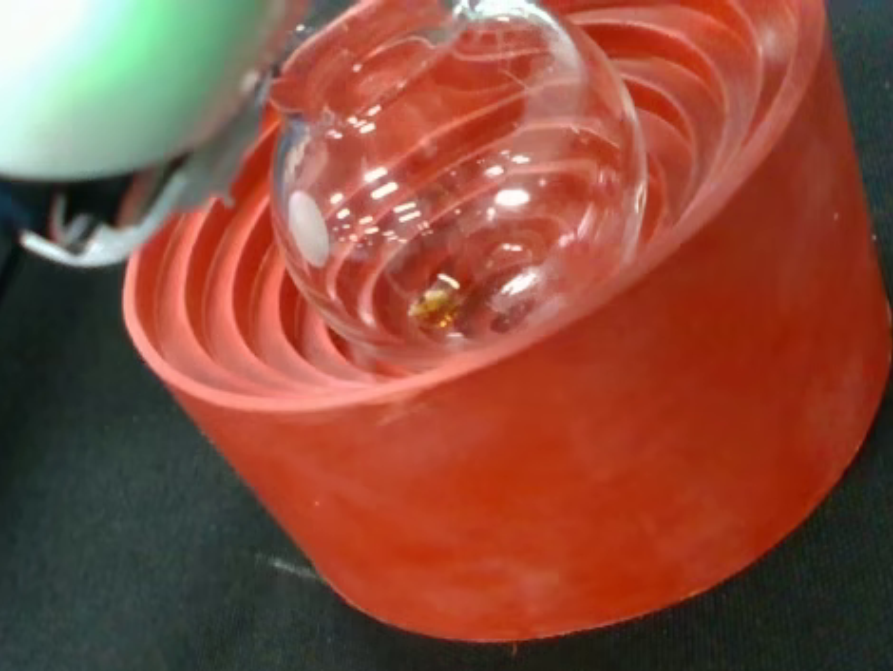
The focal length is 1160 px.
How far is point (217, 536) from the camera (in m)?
0.195
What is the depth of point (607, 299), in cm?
11.4
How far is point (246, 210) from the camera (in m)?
0.174
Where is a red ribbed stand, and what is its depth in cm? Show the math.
Pixel: (578, 474)
Endpoints: (235, 465), (862, 196)
Span in the image = √((862 - 235)² + (465 - 196)²) = 682 px
Real span ≈ 8.1 cm
Depth = focal length × real span / span in the image = 1160 × 8.1 / 682 = 13.8 cm
